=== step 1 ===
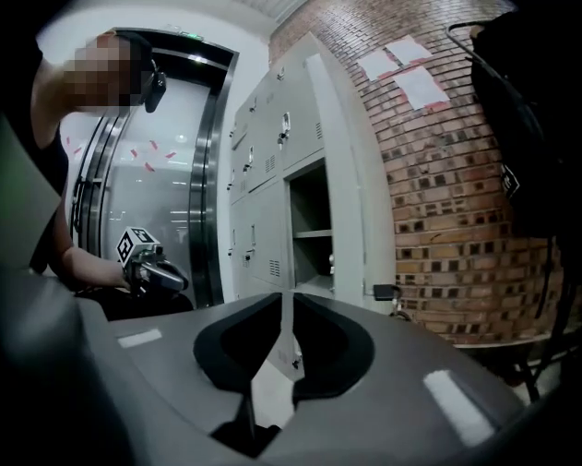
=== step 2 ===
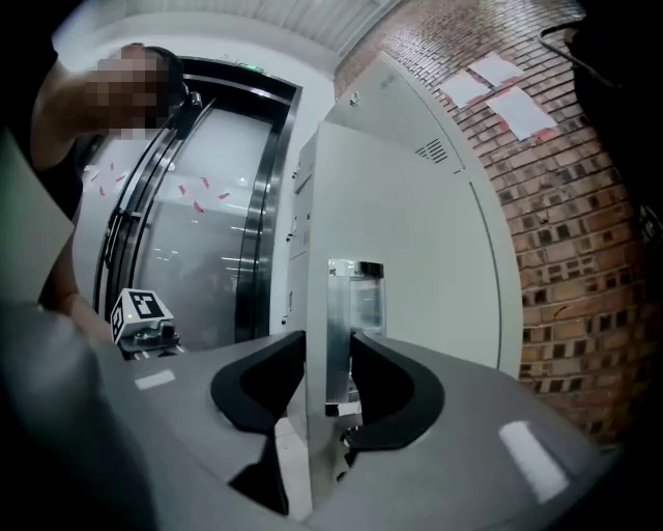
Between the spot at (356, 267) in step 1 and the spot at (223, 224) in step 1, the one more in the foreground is the spot at (356, 267) in step 1.
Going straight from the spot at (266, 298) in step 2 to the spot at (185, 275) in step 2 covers 56 cm.
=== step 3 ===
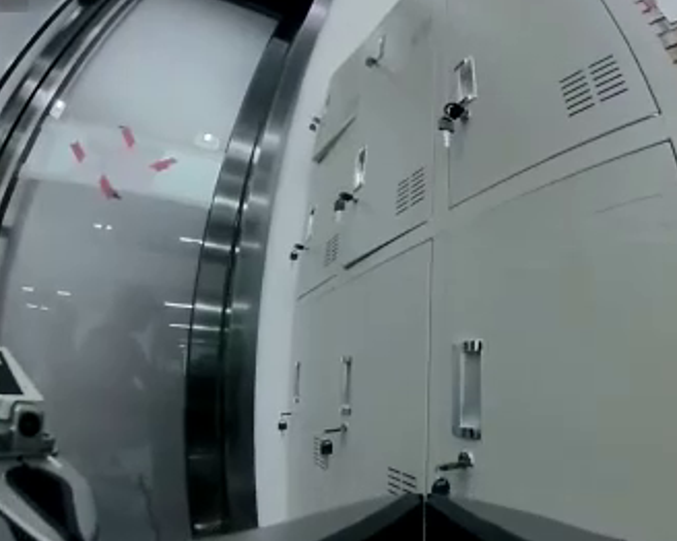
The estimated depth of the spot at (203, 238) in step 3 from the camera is 106 cm.
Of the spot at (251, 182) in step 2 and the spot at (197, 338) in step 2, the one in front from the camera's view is the spot at (197, 338) in step 2.
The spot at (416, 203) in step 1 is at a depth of 45 cm.
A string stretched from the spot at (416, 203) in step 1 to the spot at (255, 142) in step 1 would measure 87 cm.
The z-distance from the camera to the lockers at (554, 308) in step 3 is 23 cm.
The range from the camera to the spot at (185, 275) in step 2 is 78 cm.
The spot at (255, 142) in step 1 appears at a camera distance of 71 cm.
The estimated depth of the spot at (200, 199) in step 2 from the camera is 87 cm.
